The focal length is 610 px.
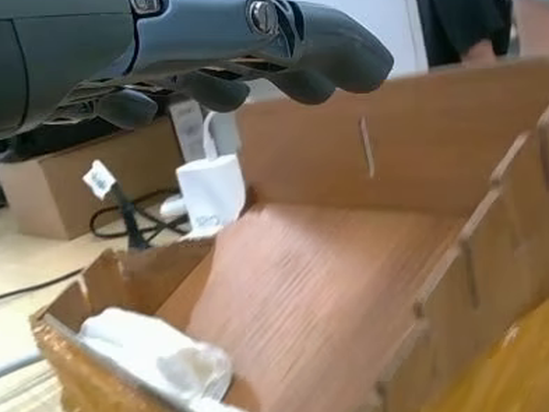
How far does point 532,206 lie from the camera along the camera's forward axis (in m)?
0.199

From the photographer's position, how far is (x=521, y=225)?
195mm

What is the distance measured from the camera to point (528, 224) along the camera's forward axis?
19.8cm

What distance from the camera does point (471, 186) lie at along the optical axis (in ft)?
0.863
